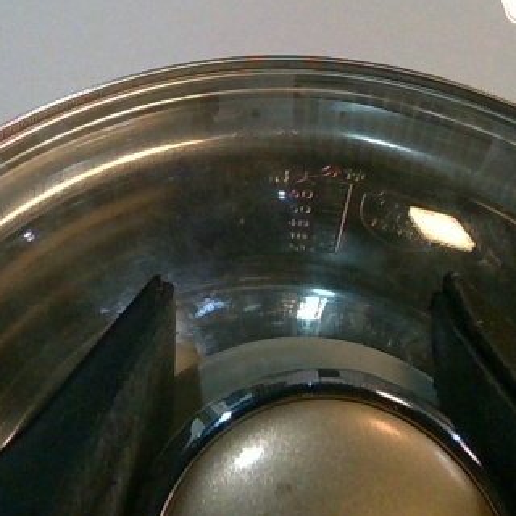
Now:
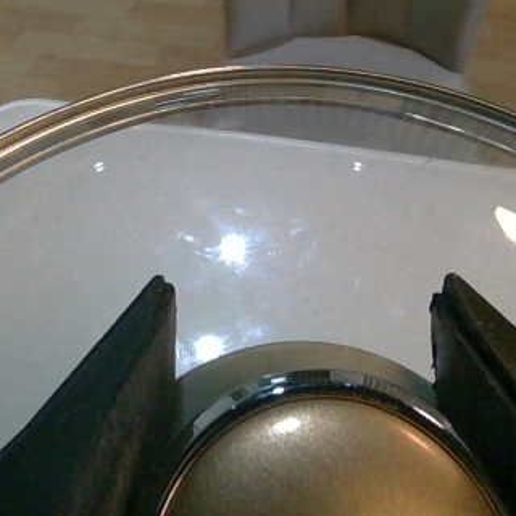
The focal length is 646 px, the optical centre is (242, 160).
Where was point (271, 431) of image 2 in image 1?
moved
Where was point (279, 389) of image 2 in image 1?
moved
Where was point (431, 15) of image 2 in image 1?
out of view
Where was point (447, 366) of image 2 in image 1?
on the gripper
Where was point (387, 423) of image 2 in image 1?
moved
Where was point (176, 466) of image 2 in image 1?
on the gripper
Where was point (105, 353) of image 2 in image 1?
on the gripper
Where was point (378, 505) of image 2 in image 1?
moved
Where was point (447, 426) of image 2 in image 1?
on the gripper
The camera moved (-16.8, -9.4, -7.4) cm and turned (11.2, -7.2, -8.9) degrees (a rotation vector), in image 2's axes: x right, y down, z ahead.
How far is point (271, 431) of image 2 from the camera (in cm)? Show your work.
In image 1: it moved, so can't triangulate
Estimated depth ≈ 7.5 cm
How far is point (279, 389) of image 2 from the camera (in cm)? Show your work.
In image 1: it moved, so can't triangulate
Estimated depth ≈ 7.8 cm
